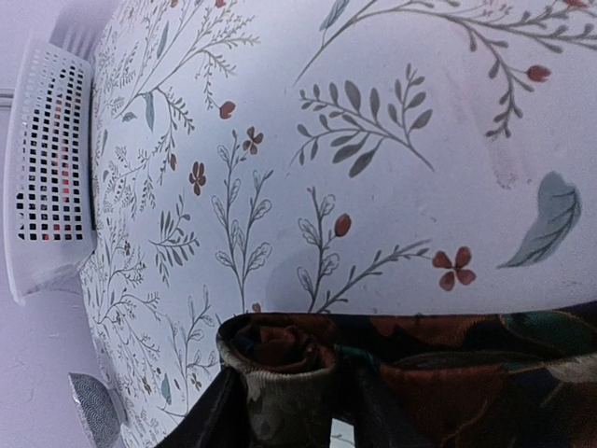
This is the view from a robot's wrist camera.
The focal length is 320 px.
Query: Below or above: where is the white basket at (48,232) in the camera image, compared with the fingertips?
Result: The white basket at (48,232) appears above the fingertips in the camera image.
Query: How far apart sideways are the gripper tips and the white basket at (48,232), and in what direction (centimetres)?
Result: Just about 25.5cm left.
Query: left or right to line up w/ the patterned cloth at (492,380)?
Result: I'd say right.
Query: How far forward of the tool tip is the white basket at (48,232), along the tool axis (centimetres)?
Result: 16.5cm forward.
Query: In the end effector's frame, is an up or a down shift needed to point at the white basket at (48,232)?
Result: Move the gripper down.
